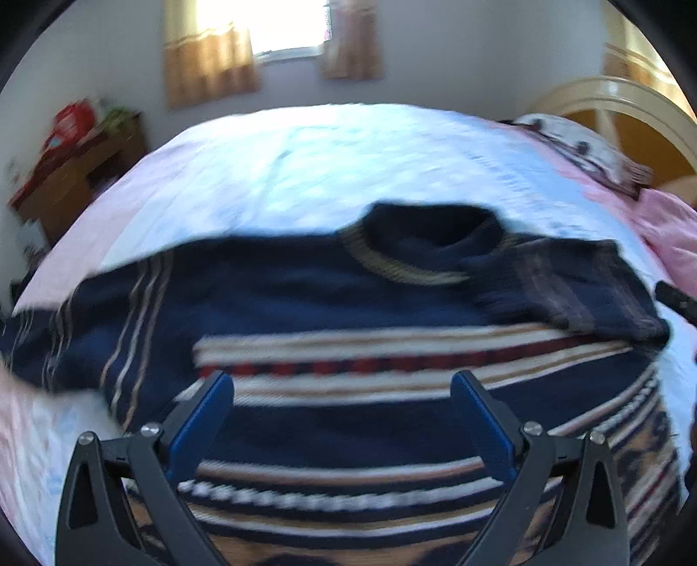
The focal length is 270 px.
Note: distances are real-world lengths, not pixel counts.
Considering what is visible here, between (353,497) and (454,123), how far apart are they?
995 millimetres

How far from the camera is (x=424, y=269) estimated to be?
22.5cm

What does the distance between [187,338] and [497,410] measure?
205mm

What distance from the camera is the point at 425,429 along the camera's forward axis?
0.456ft

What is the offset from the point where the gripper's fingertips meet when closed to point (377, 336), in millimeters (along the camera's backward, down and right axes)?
(-52, -8, 26)

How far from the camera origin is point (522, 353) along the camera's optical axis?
16.6cm

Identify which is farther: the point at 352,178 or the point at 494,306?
the point at 352,178

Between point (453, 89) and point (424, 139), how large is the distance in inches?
61.65

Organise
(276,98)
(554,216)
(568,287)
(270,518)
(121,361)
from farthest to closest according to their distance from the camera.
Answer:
(276,98) → (554,216) → (568,287) → (121,361) → (270,518)

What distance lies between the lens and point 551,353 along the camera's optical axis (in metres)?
0.161

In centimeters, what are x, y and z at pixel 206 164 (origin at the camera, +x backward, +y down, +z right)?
(-46.8, -28.5, -28.8)

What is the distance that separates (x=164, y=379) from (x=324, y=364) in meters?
0.122

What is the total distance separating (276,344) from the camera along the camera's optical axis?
18.0 cm

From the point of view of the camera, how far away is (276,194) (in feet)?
1.133

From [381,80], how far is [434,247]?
187.1 cm

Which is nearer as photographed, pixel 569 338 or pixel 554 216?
pixel 569 338

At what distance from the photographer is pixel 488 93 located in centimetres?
135.5

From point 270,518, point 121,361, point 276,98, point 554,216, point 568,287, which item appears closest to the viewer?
point 270,518

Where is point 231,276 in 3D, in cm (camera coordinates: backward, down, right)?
(-22.5, -1.9, -9.8)

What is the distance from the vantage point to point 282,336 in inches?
7.27

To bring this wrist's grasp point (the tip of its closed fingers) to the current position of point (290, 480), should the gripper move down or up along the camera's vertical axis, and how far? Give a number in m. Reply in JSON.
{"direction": "down", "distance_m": 0.066}

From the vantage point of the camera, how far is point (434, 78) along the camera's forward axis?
1.342 m

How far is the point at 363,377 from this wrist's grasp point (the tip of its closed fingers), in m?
0.040

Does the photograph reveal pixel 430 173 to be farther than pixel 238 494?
Yes

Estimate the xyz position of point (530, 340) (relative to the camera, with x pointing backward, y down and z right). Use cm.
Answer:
(-17.2, 3.4, 15.0)

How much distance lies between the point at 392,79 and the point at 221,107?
124.7 cm

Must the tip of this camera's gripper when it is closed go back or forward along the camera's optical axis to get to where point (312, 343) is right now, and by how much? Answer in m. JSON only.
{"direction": "forward", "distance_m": 0.050}
